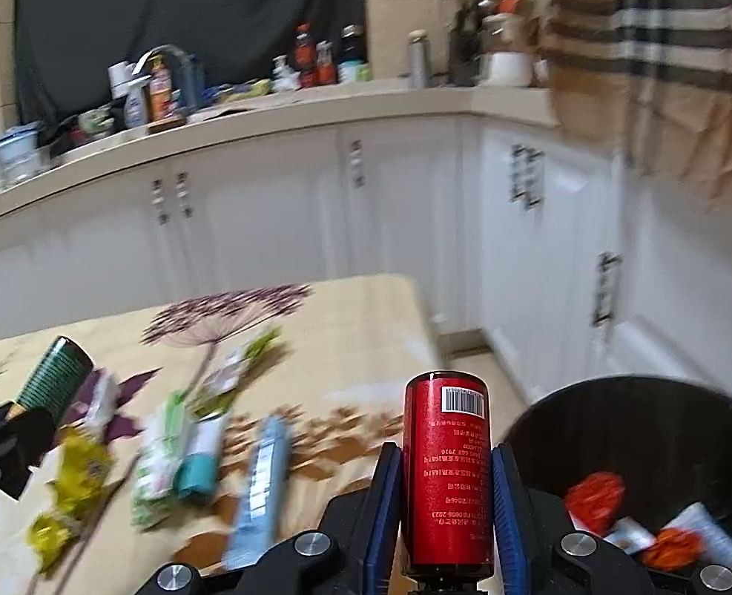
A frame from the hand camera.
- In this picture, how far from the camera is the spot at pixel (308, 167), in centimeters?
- Somewhere near 109.6 cm.
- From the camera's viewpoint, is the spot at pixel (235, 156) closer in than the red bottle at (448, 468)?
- Nope
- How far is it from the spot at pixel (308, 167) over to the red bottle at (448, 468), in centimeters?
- I'd say 107.0 cm.
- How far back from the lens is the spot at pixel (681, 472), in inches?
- Its depth is about 13.4 in.
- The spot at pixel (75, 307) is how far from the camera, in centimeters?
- The depth is 116.5 cm.
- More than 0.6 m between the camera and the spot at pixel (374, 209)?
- Yep
